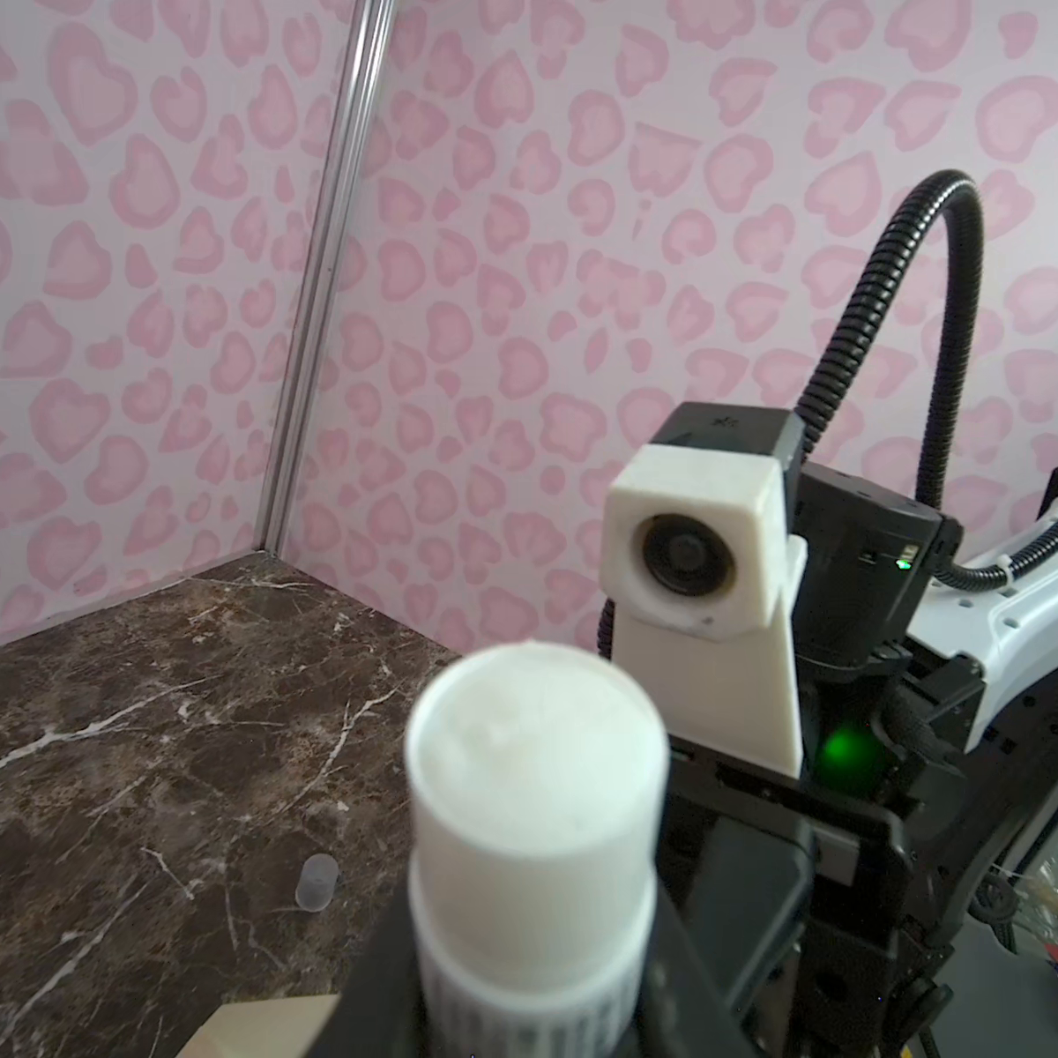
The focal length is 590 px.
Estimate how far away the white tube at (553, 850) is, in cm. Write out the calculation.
True span ~ 2.2 cm
Endpoints: (413, 850), (653, 850)
Span in the image = 653 - 413 = 240 px
Distance from the camera = focal length * true span / span in the image = 590 * 2.2 / 240 = 5.4 cm
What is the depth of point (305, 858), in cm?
45.7
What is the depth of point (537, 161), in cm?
70.7
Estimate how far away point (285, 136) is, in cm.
67.7
